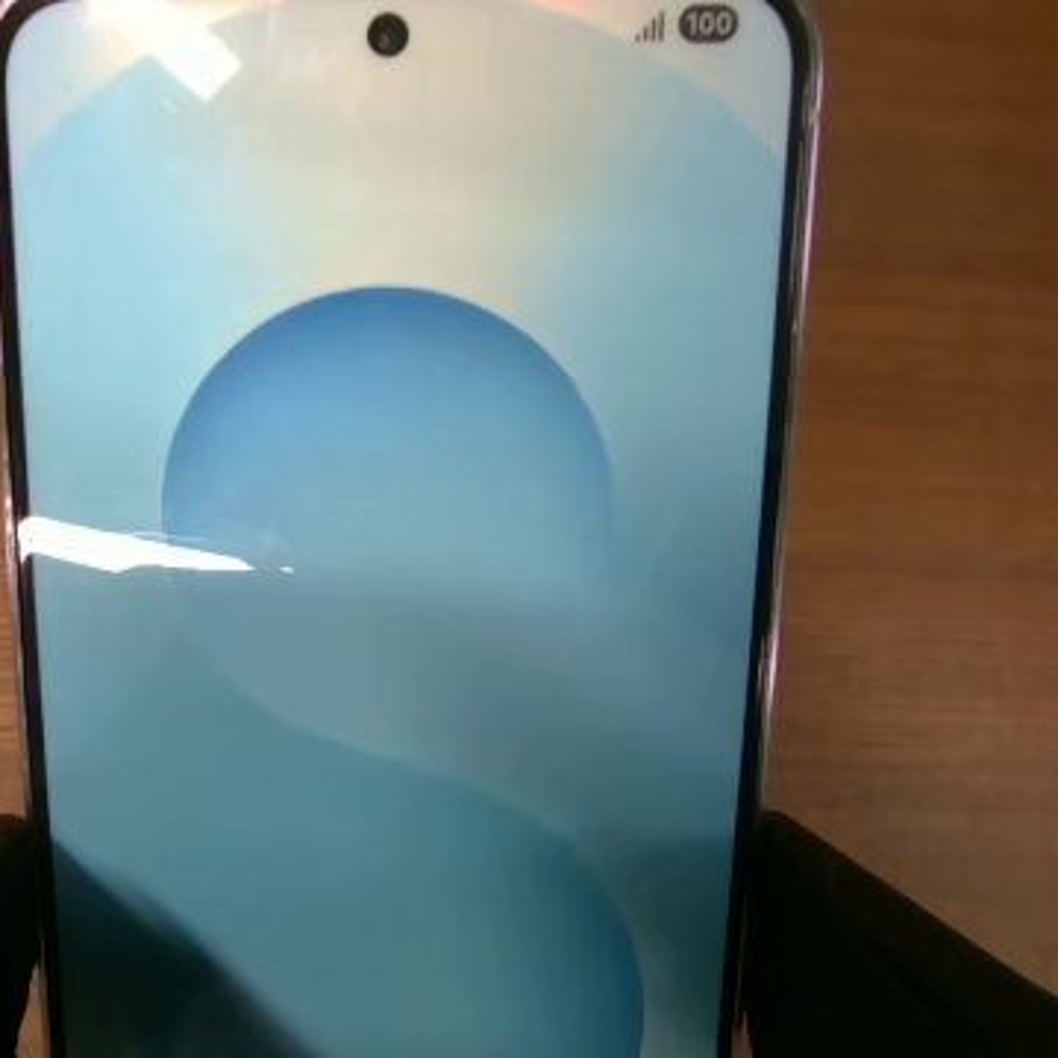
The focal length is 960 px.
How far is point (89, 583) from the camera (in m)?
0.087
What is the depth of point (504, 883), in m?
0.091
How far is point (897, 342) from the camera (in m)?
0.306
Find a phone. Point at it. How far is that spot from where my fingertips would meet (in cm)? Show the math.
Where the fingertips would meet: pixel (381, 869), depth ≈ 9.5 cm
Phone: pixel (404, 224), depth ≈ 8.1 cm
Forward = object depth − fingertip depth = 8.1 − 9.5 = -1.4 cm
Right of the fingertips ≈ 0.2 cm
Down from the fingertips ≈ -6.0 cm
Straight-line distance = √(forward² + right² + down²) = √((-1.4)² + 0.2² + (-6.0)²) = 6.2 cm
